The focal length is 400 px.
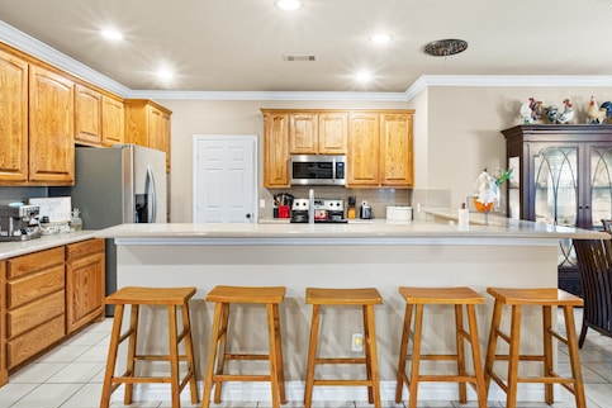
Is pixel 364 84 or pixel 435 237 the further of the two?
pixel 364 84

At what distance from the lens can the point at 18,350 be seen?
2.85m

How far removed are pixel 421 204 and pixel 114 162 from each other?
11.3ft

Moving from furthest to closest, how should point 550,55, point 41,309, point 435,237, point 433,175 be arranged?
point 433,175
point 550,55
point 41,309
point 435,237

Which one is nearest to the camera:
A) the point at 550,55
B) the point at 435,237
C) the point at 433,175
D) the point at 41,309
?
the point at 435,237

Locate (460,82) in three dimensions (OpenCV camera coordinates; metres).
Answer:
(1.79, -1.40, 4.55)

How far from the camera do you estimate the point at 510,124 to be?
4.60 m

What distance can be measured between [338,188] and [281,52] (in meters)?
2.21

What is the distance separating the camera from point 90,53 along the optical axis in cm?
384

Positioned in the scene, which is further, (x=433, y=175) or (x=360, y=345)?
(x=433, y=175)

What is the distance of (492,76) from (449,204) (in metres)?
1.54

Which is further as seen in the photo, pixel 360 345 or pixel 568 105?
pixel 568 105

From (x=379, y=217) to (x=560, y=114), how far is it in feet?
8.01

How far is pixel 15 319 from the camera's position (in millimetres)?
2811

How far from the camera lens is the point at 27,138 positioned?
10.7 ft

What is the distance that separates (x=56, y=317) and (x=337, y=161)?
332cm

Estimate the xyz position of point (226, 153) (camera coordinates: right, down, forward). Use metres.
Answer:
(-1.08, -0.68, 5.44)

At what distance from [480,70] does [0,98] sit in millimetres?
4398

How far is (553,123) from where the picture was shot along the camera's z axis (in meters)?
4.35

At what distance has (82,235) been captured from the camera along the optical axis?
368cm

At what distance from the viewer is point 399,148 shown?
5.13 m

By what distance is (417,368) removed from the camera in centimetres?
214

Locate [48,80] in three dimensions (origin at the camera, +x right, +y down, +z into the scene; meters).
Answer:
(-2.22, -1.07, 3.47)
